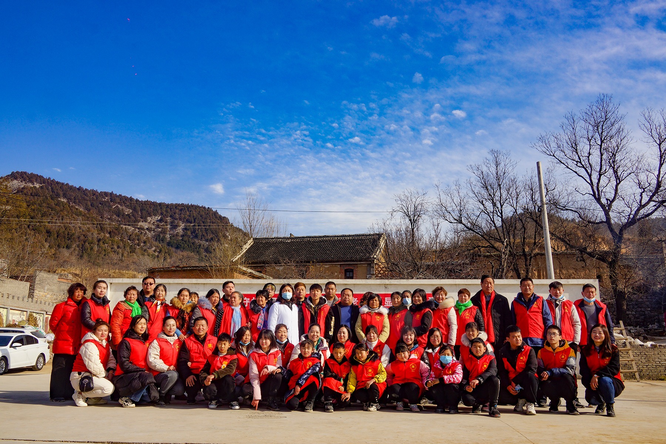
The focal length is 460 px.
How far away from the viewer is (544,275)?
1105 inches

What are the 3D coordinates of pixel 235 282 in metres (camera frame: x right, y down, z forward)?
(-2.45, 1.52, 11.50)

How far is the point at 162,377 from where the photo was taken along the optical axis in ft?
20.5

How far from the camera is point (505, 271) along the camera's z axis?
23.9 metres

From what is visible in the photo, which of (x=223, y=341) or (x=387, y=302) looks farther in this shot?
(x=387, y=302)

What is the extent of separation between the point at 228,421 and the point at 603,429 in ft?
13.4

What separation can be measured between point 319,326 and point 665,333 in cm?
2153

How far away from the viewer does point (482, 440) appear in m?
4.31

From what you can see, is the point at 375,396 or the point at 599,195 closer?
the point at 375,396

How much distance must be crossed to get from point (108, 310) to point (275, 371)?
2.89 meters

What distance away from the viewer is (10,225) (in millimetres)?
37125

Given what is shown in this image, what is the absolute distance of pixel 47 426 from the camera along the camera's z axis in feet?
15.4

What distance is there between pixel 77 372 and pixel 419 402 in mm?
4682

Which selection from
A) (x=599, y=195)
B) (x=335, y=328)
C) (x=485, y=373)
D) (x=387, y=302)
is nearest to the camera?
(x=485, y=373)

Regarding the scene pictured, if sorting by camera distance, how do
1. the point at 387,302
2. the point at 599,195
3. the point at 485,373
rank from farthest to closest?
the point at 599,195, the point at 387,302, the point at 485,373

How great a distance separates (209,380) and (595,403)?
5108 mm

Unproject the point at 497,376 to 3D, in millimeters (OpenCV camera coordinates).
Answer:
(2248, 2107, 6242)

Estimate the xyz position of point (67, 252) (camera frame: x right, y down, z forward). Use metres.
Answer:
(-35.55, 4.13, 61.06)

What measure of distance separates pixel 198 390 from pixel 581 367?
211 inches

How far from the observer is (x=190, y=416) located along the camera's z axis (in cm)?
547

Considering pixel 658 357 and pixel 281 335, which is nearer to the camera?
pixel 281 335

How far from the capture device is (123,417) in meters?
5.29

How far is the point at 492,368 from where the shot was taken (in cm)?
609
